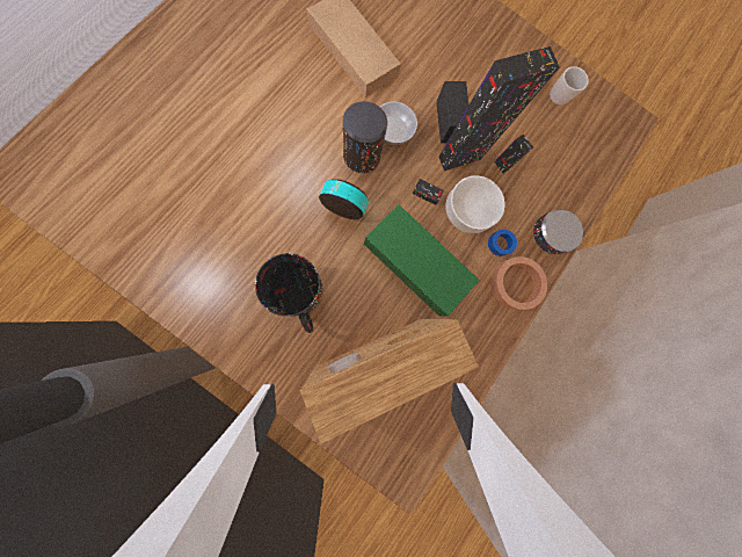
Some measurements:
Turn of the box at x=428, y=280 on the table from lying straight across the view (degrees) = 43
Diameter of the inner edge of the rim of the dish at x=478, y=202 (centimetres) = 10.1
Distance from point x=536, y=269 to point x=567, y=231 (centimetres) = 9.7
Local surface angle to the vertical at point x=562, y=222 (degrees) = 90
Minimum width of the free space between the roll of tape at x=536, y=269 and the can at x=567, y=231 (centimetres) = 4.1
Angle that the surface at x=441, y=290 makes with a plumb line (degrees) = 90
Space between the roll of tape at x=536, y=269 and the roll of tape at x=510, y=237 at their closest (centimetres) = 1.0
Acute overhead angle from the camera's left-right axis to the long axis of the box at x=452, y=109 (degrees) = 86
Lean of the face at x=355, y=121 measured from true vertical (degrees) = 90
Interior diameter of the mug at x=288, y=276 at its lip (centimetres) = 9.1
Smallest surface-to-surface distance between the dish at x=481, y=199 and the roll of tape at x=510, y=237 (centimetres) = 1.4
